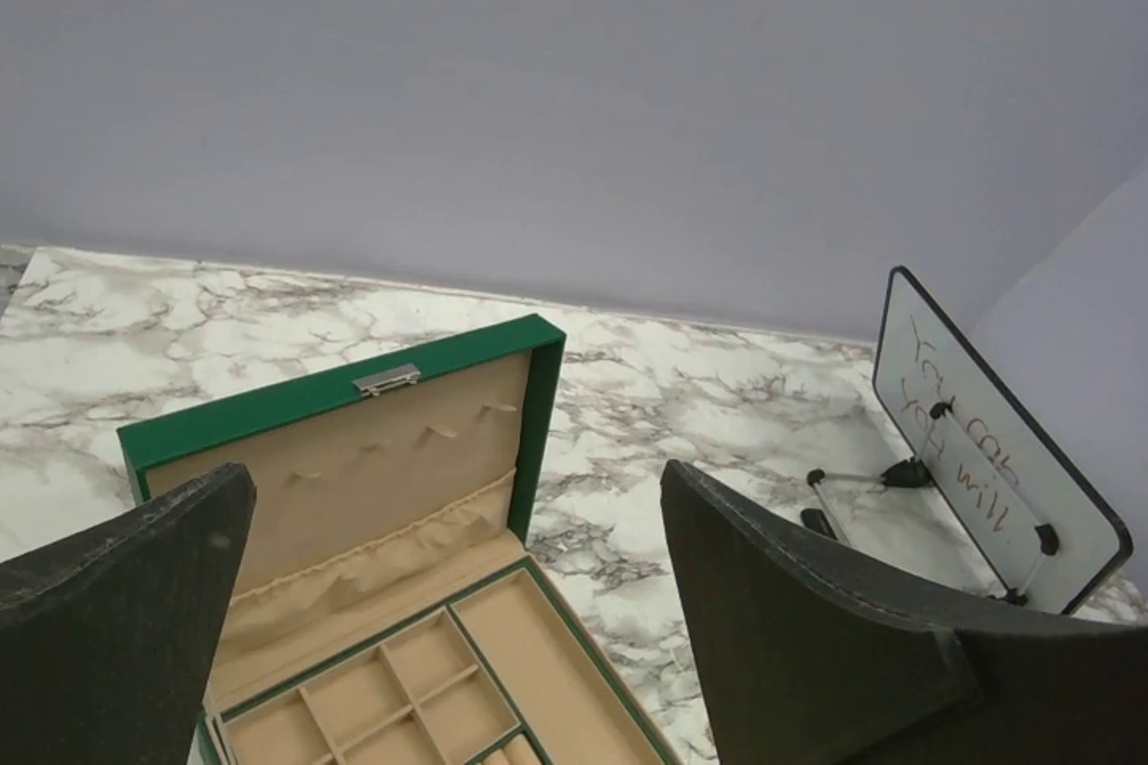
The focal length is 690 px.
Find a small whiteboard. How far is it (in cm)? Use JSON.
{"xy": [1014, 486], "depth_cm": 56.3}
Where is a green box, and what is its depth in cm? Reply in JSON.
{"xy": [394, 593], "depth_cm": 43.3}
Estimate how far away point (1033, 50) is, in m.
0.650
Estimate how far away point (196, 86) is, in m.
0.565
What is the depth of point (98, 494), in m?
0.486
